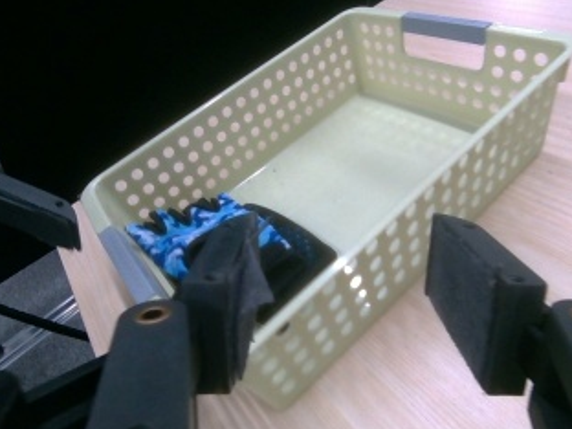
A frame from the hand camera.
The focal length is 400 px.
Input: Give me the range from the camera to pixel (327, 224). (in cm)
Output: 31.3
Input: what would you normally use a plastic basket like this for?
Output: storing or carrying small items
Input: 30 centimetres — is the pale yellow perforated basket at (406, 239) closer than that to the camera? Answer yes or no.
Output: yes
Input: By how much does the camera's distance to pixel (257, 33) exceed its distance to pixel (538, 215) (cm)?
Output: 75.8
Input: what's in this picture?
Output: a robot gripper is reaching over a pale plastic basket that has a blue and black patterned item in one end.
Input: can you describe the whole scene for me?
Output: a pale yellow-green plastic basket with round holes and grey handles sits on a light wood surface. a bunched-up blue and black item lies in its near end, and the rest of the basket is empty. black gripper fingers show in the foreground, and the background at the upper left is dark.
